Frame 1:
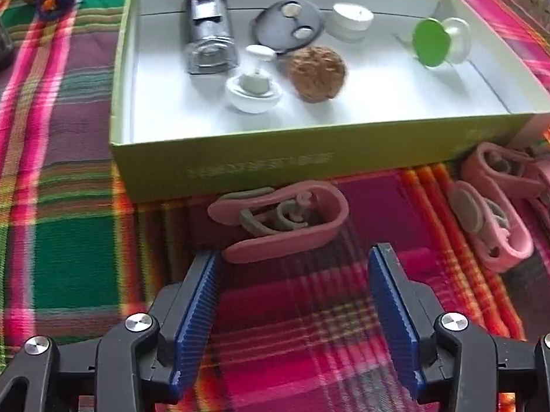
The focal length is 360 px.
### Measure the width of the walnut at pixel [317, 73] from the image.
In reality, the walnut at pixel [317, 73] is 2.8 cm wide.

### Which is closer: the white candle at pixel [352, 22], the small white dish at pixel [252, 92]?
Comparing the white candle at pixel [352, 22] with the small white dish at pixel [252, 92], the nearer to the camera is the small white dish.

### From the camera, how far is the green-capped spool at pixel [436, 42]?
The camera is separated from the green-capped spool at pixel [436, 42] by 21.3 cm.

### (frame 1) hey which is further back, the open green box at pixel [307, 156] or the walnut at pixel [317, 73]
Of the two, the open green box at pixel [307, 156] and the walnut at pixel [317, 73], the farther is the walnut.

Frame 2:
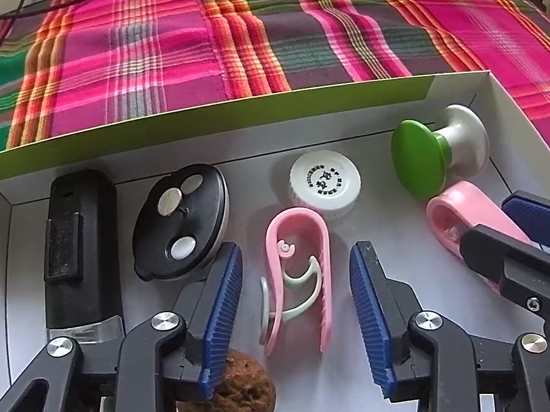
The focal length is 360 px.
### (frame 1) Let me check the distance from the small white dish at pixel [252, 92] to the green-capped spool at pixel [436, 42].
The estimated distance from the green-capped spool at pixel [436, 42] to the small white dish at pixel [252, 92] is 13.2 cm.

